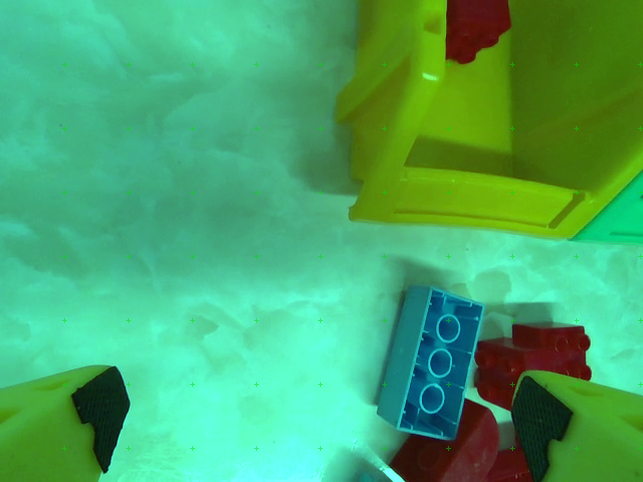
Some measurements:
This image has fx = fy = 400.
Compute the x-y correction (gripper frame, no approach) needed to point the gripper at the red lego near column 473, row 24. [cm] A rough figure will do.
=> right by 7; up by 8
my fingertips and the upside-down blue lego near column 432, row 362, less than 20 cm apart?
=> Yes
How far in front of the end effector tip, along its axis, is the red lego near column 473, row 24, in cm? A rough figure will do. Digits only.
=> 14
